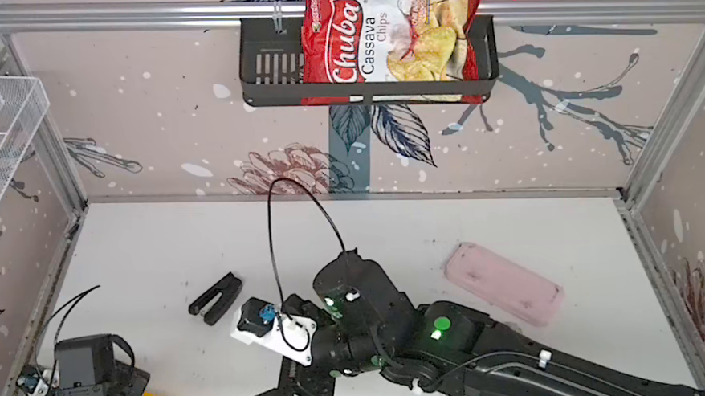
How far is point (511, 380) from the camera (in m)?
0.500
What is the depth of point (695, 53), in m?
1.010
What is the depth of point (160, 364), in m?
0.985
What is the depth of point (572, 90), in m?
1.098
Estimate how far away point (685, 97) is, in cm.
106.2
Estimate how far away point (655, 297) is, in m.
1.077
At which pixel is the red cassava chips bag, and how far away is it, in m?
(352, 33), 0.891 m
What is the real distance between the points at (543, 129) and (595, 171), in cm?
15.9
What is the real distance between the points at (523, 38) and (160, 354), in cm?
83.0
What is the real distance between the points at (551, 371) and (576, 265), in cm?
70.0
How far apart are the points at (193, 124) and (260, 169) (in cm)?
16.7
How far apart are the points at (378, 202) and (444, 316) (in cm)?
75.2
